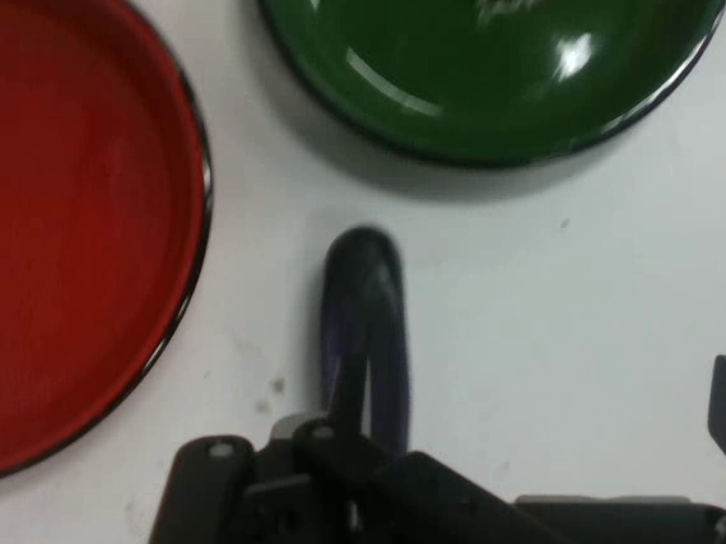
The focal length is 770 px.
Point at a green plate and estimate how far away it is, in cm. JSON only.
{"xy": [382, 71], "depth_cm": 36.7}
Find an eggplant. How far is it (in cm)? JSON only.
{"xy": [364, 328], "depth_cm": 31.4}
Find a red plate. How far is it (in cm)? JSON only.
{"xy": [77, 226], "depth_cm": 35.8}
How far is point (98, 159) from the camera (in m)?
0.36
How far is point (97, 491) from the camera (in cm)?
34.8
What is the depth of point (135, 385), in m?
0.33
